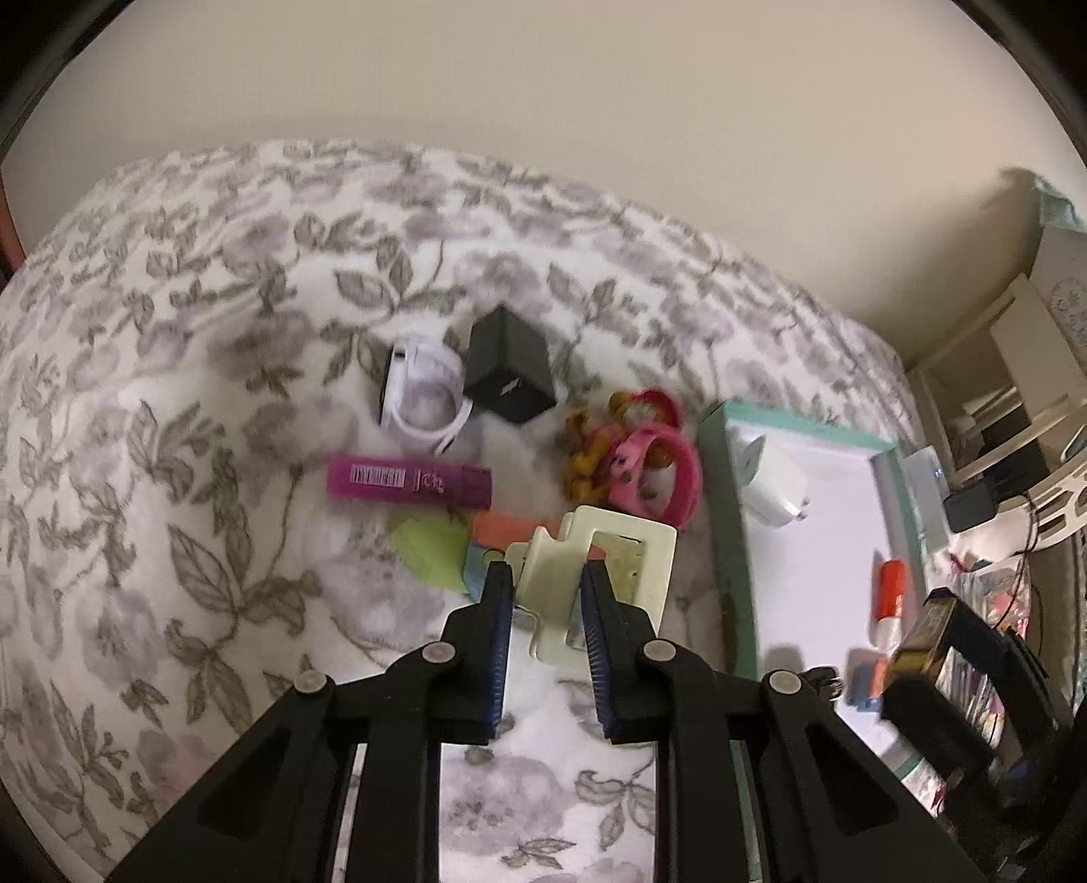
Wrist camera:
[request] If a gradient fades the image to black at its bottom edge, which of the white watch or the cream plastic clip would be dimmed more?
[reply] the cream plastic clip
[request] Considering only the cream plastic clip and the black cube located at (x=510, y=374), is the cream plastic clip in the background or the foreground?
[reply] the foreground
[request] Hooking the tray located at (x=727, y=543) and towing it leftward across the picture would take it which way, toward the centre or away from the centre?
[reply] toward the centre
